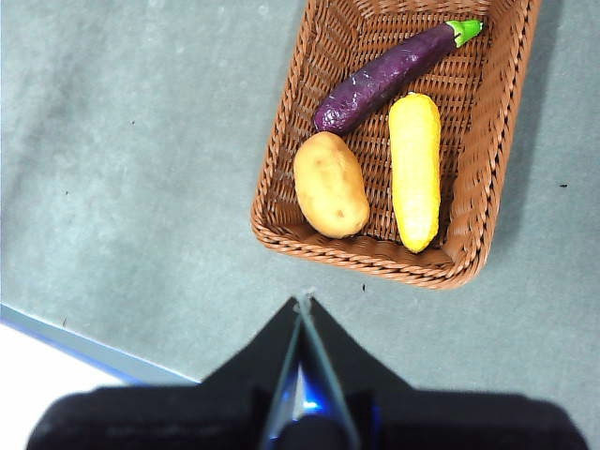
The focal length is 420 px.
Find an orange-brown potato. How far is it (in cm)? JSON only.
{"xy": [330, 184], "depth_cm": 33.9}
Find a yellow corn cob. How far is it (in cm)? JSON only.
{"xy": [414, 169], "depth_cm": 33.8}
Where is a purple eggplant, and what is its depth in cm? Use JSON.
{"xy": [389, 76], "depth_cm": 36.2}
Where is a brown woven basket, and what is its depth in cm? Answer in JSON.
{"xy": [282, 169], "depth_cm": 37.7}
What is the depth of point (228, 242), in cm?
43.4
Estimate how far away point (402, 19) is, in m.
0.41
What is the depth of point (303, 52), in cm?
37.9
